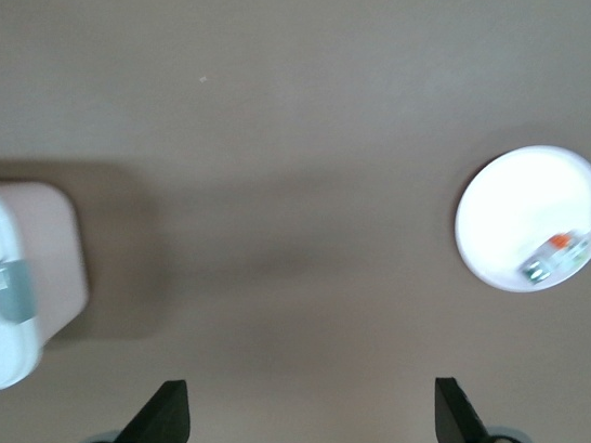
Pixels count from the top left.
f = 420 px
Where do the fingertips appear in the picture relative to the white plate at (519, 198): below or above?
below

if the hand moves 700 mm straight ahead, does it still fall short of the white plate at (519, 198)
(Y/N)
N

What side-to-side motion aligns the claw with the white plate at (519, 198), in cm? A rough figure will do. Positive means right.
24

